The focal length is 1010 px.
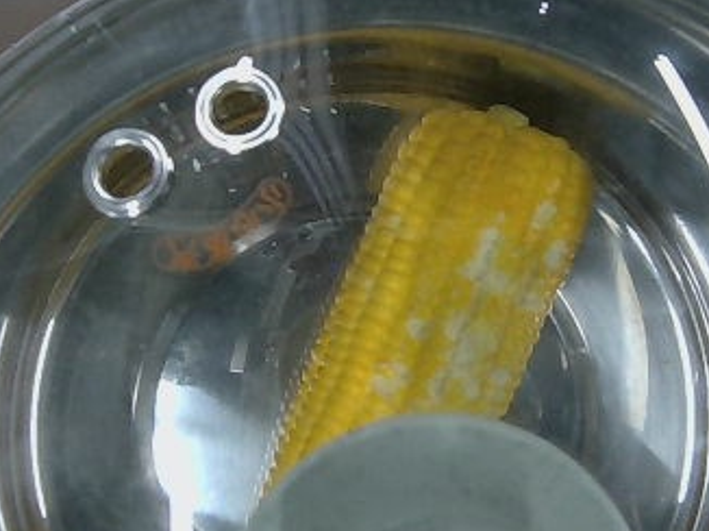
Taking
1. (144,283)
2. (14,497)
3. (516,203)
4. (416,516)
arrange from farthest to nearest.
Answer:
(144,283)
(14,497)
(516,203)
(416,516)

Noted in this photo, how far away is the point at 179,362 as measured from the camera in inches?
11.65

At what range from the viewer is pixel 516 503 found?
0.538 ft

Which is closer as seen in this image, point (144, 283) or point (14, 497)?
point (14, 497)

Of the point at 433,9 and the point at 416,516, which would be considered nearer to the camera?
the point at 416,516

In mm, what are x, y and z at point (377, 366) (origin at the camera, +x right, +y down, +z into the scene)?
(6, 24, 244)

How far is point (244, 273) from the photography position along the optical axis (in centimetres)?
29.5

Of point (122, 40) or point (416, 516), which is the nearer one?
point (416, 516)

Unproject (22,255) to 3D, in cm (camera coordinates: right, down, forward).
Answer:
(-7.7, -0.2, 23.4)

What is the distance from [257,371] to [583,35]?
14.5 centimetres

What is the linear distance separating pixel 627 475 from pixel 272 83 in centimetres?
14.9

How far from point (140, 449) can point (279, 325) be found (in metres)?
0.053

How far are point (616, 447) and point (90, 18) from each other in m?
0.183

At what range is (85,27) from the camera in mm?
200

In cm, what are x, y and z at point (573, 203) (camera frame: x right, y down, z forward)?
(5.3, -1.5, 24.4)

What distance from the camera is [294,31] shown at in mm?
209

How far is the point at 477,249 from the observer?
0.239 meters

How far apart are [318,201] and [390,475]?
0.426 feet

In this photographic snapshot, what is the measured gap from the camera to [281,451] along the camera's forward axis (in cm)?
26.7

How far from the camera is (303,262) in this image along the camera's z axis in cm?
29.7

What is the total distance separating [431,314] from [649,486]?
0.090 meters

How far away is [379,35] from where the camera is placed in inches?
8.42

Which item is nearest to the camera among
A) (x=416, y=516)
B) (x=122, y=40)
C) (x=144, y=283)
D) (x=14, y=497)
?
(x=416, y=516)
